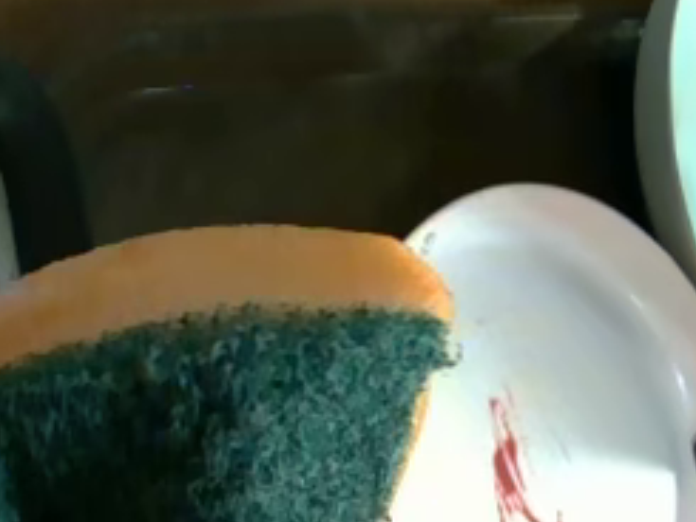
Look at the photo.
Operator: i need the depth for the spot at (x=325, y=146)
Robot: approx. 29.0 centimeters
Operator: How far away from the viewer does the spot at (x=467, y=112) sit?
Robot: approx. 33.0 centimeters
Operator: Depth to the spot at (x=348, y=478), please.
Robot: approx. 8.5 centimeters
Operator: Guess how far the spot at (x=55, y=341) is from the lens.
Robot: approx. 8.0 centimeters
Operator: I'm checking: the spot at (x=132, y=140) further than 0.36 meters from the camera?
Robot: no
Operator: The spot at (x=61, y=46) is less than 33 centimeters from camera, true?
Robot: yes
